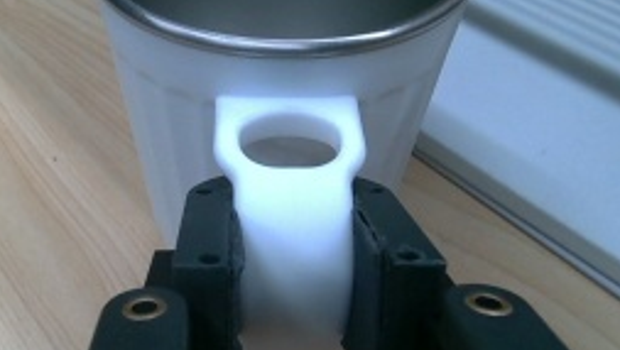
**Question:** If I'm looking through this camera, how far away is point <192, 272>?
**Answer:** 7.0 centimeters

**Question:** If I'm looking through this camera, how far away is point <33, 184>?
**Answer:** 19.2 centimeters

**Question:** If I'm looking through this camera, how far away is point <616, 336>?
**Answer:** 18.0 centimeters

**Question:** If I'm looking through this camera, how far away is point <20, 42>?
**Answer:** 24.2 centimeters

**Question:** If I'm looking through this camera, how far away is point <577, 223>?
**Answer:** 18.9 centimeters

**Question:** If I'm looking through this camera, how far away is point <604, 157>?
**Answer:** 20.9 centimeters

